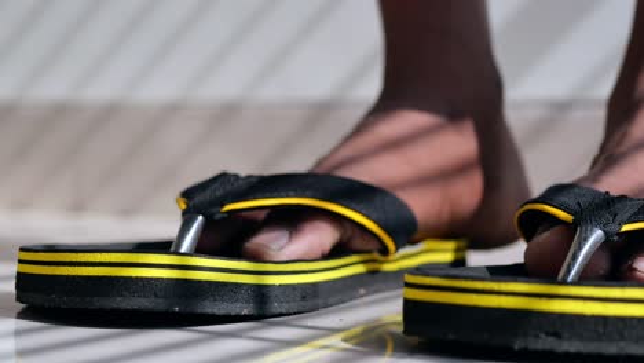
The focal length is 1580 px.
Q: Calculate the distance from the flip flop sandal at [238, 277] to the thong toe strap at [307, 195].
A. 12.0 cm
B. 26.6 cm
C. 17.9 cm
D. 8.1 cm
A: D. 8.1 cm
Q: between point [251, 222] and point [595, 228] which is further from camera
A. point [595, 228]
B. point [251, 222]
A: B. point [251, 222]
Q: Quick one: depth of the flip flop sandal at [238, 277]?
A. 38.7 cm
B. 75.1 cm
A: B. 75.1 cm
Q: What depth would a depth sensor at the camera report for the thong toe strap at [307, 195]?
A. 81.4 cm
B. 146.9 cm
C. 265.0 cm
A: A. 81.4 cm
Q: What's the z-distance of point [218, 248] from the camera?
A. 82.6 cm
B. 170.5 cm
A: A. 82.6 cm
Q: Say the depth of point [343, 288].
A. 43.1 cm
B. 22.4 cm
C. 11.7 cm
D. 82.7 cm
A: D. 82.7 cm
